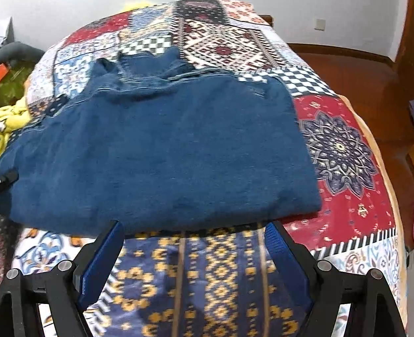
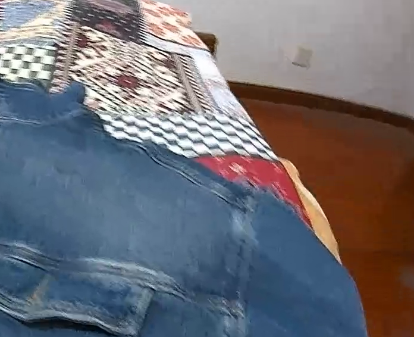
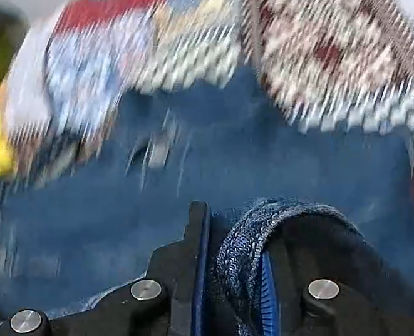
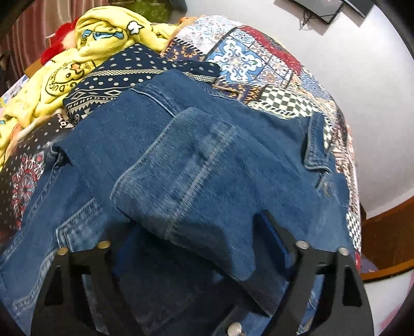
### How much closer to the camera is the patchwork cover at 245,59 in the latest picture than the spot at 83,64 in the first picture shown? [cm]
10.3

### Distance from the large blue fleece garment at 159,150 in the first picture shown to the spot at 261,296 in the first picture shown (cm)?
16.4

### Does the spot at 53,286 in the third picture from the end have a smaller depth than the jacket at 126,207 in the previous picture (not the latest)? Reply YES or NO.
YES

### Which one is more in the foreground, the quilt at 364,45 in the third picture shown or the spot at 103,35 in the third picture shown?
quilt at 364,45 in the third picture shown

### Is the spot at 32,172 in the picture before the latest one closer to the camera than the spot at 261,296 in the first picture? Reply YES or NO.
NO

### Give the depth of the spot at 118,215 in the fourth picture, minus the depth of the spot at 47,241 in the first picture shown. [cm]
-7.9

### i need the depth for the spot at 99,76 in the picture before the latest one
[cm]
65.0

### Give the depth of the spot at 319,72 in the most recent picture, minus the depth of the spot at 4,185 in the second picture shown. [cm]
48.3

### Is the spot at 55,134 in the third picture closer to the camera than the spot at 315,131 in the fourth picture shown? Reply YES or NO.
NO

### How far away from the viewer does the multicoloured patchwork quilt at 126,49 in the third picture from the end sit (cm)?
58.7

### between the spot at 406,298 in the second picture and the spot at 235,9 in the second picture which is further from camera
spot at 235,9 in the second picture

